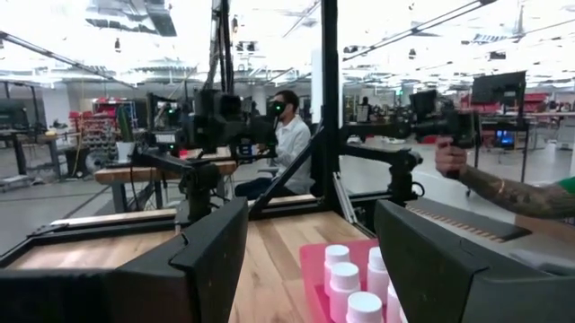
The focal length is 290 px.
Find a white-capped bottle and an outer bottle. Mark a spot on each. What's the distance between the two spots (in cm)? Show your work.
White-capped bottle: at (344, 283), depth ≈ 36.7 cm
Outer bottle: at (364, 303), depth ≈ 30.8 cm
Offset across the image ≈ 1.0 cm
Depth offset = 36.7 − 30.8 = 5.9 cm
Straight-line distance = √(offset across the image² + depth offset²) = √(1.0² + 5.9²) = 6.0 cm
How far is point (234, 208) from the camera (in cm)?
9.4
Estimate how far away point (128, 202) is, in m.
1.772
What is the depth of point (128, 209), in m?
1.720
